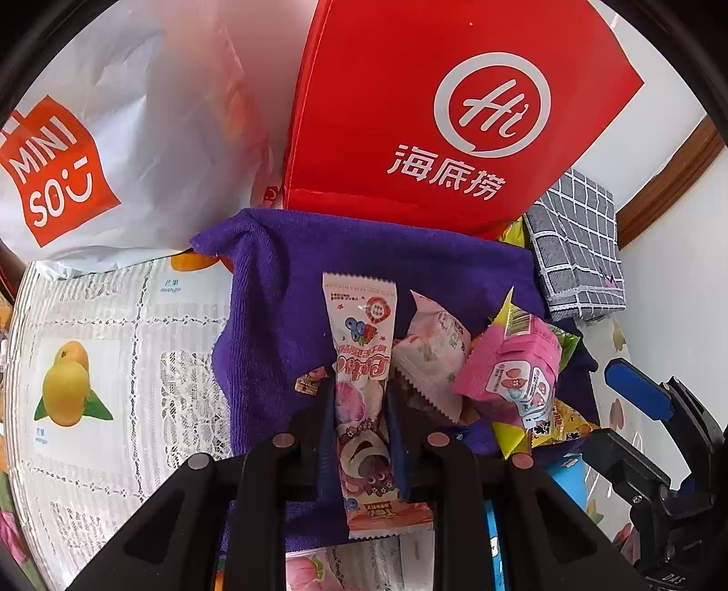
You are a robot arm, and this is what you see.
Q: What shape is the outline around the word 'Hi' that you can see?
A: A circle
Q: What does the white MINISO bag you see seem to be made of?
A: Thin plastic
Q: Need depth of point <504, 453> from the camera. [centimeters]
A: 13.1 centimetres from the camera.
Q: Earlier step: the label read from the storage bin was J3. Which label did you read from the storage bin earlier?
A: The label read from the storage bin was J3.
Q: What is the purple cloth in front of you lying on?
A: The purple cloth is lying on a fruit-patterned table covering.
